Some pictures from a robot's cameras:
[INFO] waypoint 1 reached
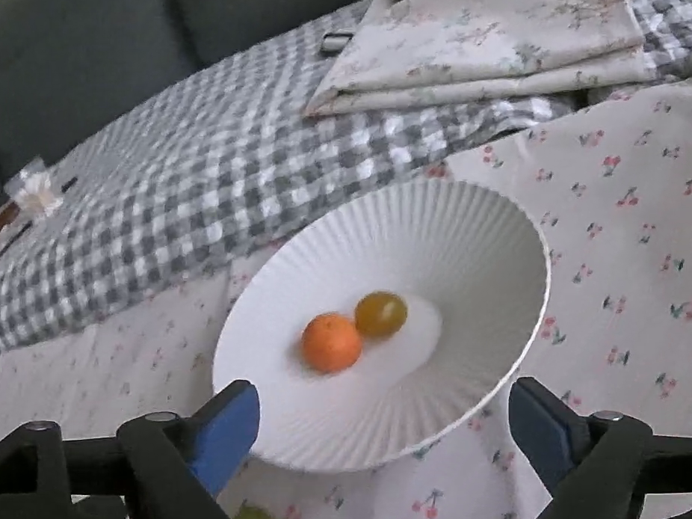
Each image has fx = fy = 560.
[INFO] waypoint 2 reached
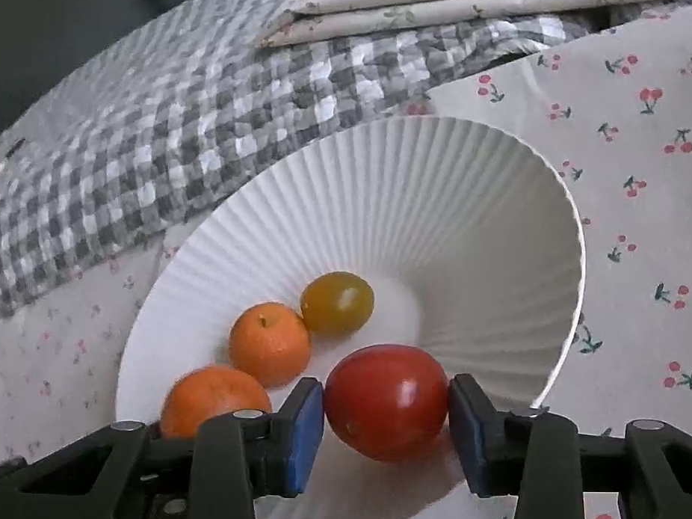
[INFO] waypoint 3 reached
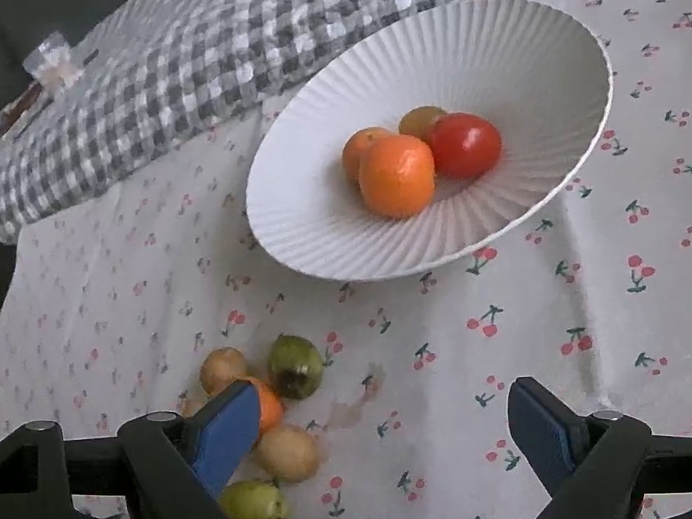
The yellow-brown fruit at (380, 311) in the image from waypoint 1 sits 33.9 centimeters from the camera.
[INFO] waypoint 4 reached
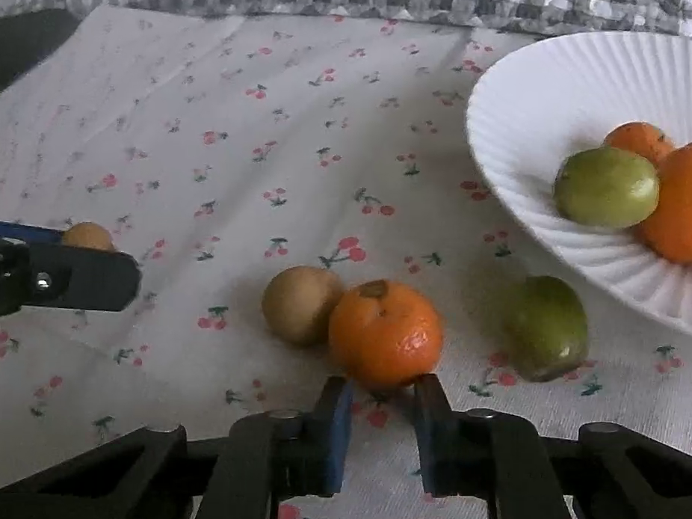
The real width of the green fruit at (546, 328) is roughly 2.7 centimeters.
